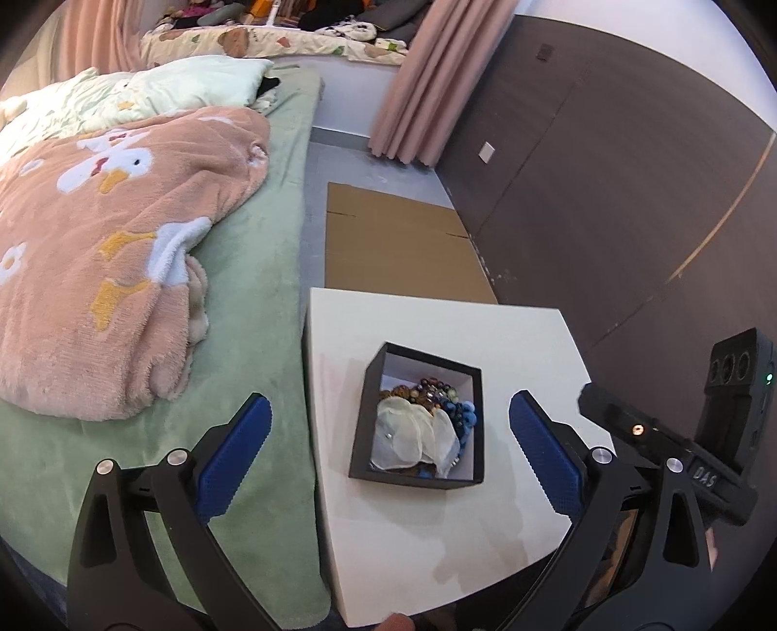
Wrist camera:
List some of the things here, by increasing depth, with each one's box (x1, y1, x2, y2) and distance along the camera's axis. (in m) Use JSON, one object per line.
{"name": "black open box", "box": [349, 343, 484, 489], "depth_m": 0.281}
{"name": "brown cardboard sheet", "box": [325, 183, 497, 304], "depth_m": 1.147}

